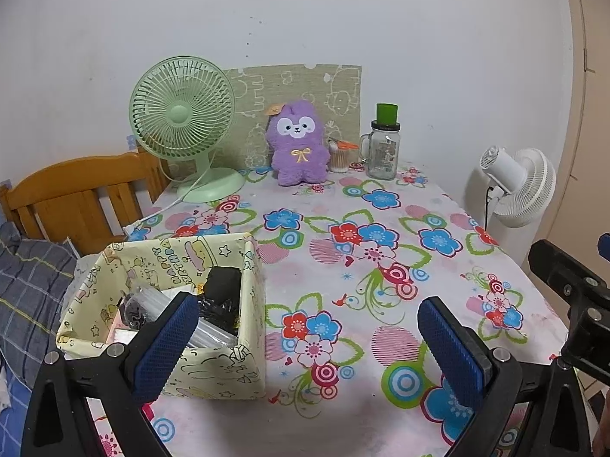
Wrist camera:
Does the purple plush toy sit sideways between the green desk fan and the image's left edge?

No.

Which way should the green desk fan slide to get closer to the centre of the photo, right or left?

Right.

